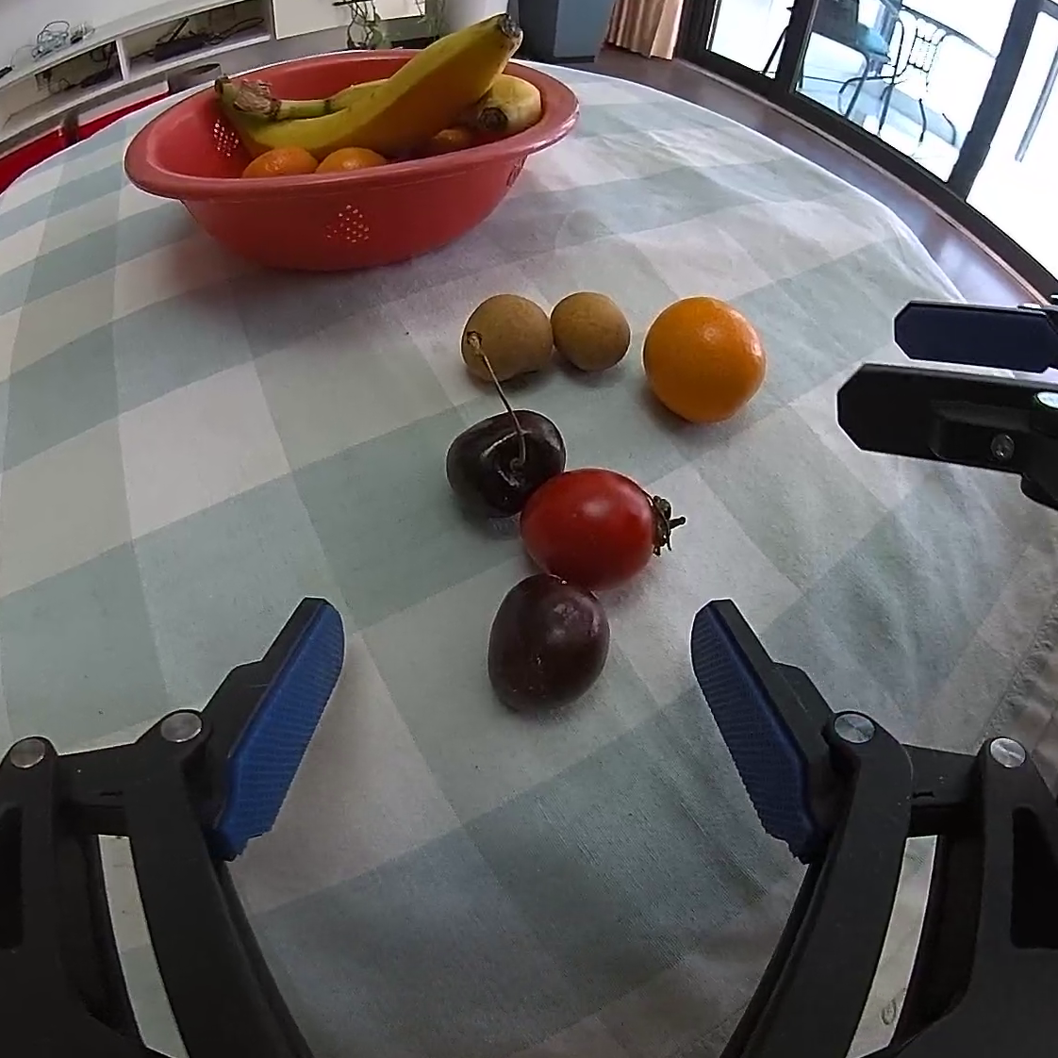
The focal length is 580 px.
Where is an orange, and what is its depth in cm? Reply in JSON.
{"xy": [704, 360], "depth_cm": 16.3}
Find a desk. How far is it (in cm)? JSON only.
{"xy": [16, 438], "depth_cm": 15.7}
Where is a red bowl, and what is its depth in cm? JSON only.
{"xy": [346, 217], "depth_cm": 17.8}
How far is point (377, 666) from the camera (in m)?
0.130
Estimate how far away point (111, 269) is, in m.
0.219
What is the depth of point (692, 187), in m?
0.289
